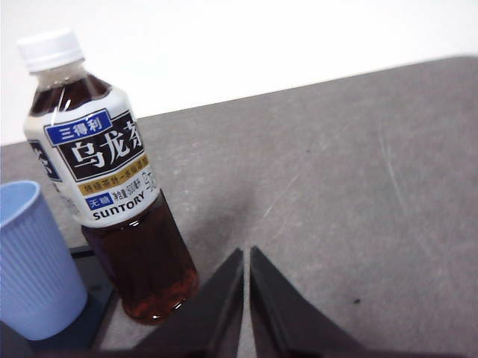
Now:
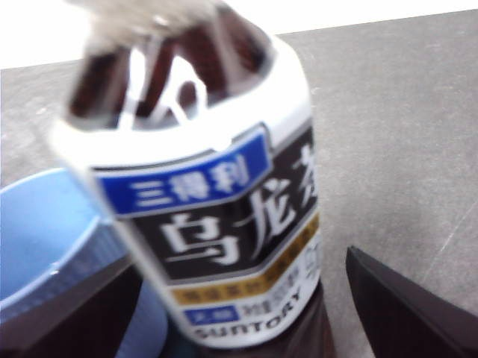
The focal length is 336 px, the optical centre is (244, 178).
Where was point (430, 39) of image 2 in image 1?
[271, 105]
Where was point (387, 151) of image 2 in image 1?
[239, 172]
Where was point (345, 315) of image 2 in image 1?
[207, 260]
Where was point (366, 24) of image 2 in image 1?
[232, 100]
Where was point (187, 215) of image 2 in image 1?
[81, 142]
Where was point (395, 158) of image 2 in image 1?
[243, 175]
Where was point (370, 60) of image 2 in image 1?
[232, 122]
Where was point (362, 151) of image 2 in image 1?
[224, 175]
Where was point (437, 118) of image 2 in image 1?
[269, 150]
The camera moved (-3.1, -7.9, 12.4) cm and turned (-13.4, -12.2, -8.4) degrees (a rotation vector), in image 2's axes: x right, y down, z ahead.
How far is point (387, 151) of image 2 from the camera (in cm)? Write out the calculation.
Match in image 1: (239, 172)
Lens distortion: small
Without the rotation = (239, 172) rotated by (13.4, 12.2, 8.4) degrees = (320, 95)
Shift in x = 320 - 387 = -67 px
Pixels from centre = 320 - 244 = 76 px
Depth = (focal length * move right - pixels from centre * move ahead) / shift = (336 * (-3.1) - 76 * 12.4) / (-67) = (-1041.6 - 942.4) / (-67) = -1984 / (-67) = 29.6 cm
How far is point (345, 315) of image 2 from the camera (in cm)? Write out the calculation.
Match in image 1: (207, 260)
Lens distortion: small
Without the rotation = (207, 260) rotated by (13.4, 12.2, 8.4) degrees = (273, 179)
Shift in y = 179 - 315 = -136 px
Pixels from centre = 179 - 178 = 1 px
Depth = (focal length * move down - pixels from centre * move ahead) / shift = (336 * (-7.9) - 1 * 12.4) / (-136) = (-2654.4 - 12.4) / (-136) = -2666.8 / (-136) = 19.6 cm
